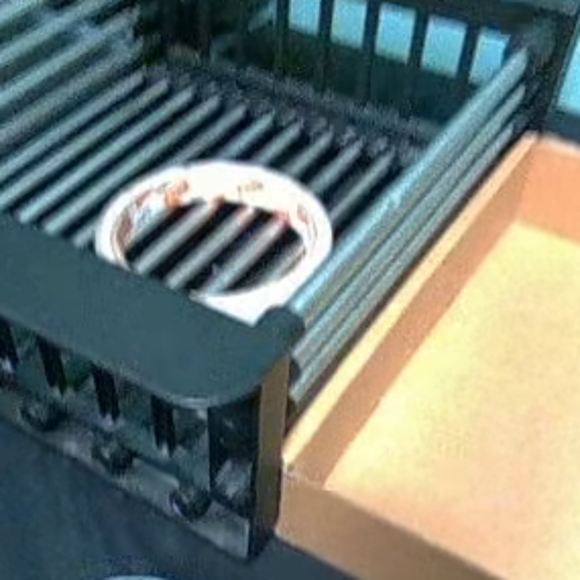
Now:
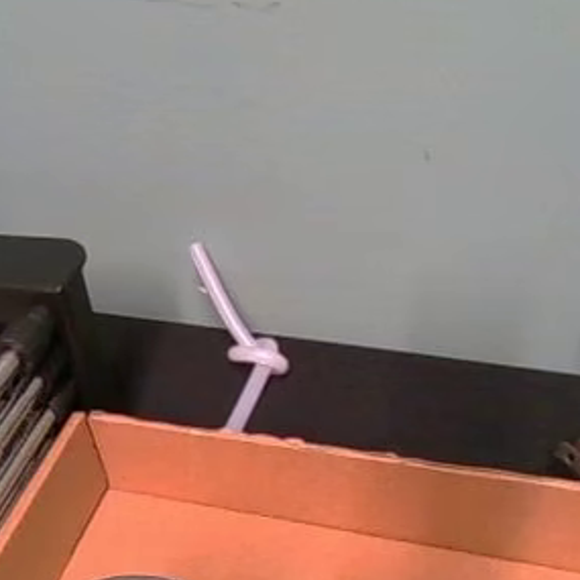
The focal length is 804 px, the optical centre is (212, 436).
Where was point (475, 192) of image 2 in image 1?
out of view
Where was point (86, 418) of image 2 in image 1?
[536, 142]
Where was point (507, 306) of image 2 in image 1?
out of view
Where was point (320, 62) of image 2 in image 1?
out of view
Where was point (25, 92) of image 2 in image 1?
out of view
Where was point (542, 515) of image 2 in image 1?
out of view
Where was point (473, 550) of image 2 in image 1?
out of view
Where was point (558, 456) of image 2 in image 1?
out of view
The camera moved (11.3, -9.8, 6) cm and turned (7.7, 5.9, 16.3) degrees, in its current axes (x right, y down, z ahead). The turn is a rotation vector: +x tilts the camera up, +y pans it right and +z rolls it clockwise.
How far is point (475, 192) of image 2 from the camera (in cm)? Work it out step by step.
Match in image 1: out of view, so can't triangulate
Depth by eye ≈ 30.9 cm
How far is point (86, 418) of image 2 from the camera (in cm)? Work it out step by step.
Match in image 1: (536, 142)
Lens distortion: small
With the camera's turn undone = (536, 142) rotated by (-7.7, -5.9, -16.3) degrees = (360, 204)
Parallax in x = 360 - 86 = 274 px
Pixels from centre = 360 - 212 = 148 px
Depth = (focal length × move right - pixels from centre × move ahead) / parallax = (804 × 11.3 - 148 × 6) / 274 = (9085.2 - 888) / 274 = 8197.2 / 274 = 29.9 cm
